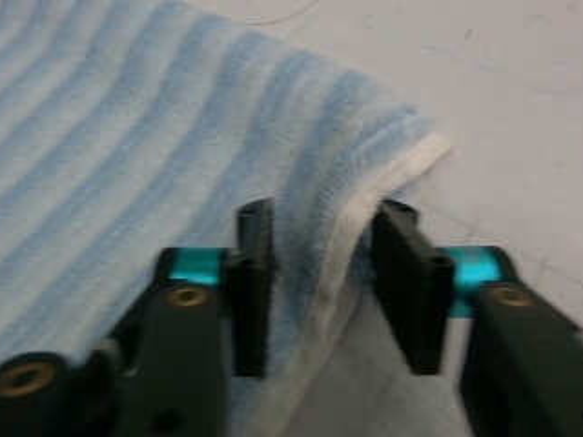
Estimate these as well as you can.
- Quick one: depth of the point at (443, 314)?
- about 7.1 centimetres
- Checking: how far is the point at (523, 215) from my camera right now?
- about 11.4 centimetres
- What's the distance between the point at (261, 148) and the point at (70, 60)?
- about 10.3 centimetres
- If you measured straight from the point at (443, 314) to the point at (500, 217) with a ruler, what would you get?
- about 5.7 centimetres
- Work out which of the point at (70, 60) and the point at (500, 217) is closer to the camera.
- the point at (500, 217)
